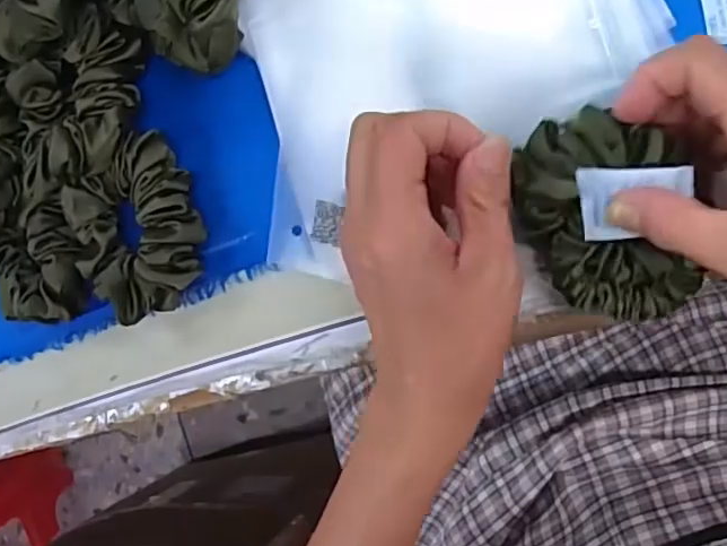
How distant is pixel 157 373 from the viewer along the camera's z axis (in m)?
0.390

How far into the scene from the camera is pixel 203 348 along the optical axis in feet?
1.290

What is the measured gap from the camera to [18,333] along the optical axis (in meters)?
0.408

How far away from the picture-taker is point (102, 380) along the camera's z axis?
1.302 ft

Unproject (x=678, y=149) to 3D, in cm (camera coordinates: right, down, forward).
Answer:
(12.8, -5.5, 26.5)

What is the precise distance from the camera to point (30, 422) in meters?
0.421

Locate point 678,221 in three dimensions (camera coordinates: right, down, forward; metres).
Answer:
(0.118, -0.022, 0.244)

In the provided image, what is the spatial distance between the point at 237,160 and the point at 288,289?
0.078m

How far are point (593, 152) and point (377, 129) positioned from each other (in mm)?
87

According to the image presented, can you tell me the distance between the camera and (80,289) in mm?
402

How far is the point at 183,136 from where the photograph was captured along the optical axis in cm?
37.9

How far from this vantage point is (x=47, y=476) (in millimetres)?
1156

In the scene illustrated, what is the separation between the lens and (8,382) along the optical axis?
0.428 m

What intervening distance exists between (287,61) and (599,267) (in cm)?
18.7

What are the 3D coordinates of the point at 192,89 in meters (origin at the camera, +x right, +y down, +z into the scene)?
(-0.100, -0.103, 0.376)
